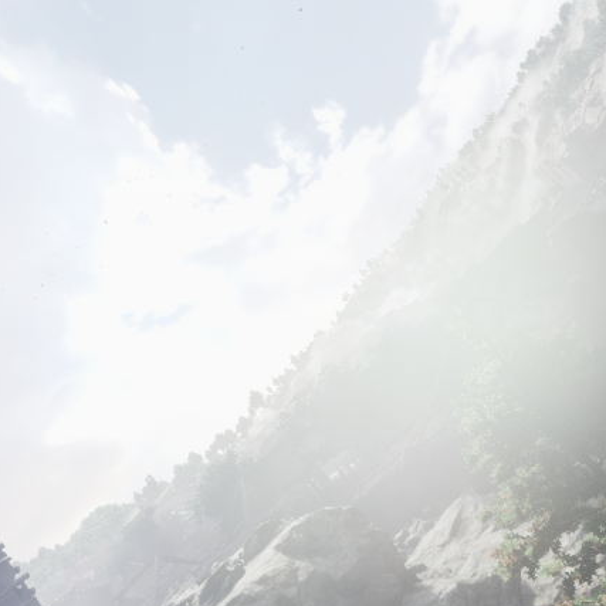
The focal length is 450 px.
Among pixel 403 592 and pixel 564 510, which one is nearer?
pixel 564 510

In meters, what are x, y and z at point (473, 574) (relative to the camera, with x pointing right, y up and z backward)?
(4.77, -7.51, -12.20)

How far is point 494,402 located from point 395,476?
23.2m

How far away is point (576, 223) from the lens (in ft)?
67.4

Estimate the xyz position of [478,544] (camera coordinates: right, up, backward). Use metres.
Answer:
(6.21, -8.42, -15.32)

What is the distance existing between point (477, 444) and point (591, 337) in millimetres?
14821

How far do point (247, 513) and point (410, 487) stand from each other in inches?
541

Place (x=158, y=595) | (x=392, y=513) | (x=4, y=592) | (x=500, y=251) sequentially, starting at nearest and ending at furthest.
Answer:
1. (x=4, y=592)
2. (x=392, y=513)
3. (x=158, y=595)
4. (x=500, y=251)

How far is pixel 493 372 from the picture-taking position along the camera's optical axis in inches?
296

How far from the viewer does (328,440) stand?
4724cm

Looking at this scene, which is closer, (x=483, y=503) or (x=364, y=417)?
(x=483, y=503)

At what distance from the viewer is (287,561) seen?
12.2 meters

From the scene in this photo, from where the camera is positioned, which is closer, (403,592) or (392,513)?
(403,592)

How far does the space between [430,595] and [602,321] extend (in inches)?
686

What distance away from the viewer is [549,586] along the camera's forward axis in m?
11.3

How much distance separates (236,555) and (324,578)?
28.9 feet

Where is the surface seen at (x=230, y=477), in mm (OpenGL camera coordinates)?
(-7640, -19553, -52711)

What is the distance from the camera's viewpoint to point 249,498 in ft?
124

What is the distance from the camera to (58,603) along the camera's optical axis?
66464 millimetres

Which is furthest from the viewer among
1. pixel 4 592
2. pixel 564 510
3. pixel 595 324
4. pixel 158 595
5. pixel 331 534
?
pixel 158 595

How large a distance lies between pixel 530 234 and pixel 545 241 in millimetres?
1506

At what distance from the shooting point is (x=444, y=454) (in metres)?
29.9

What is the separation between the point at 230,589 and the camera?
1285cm
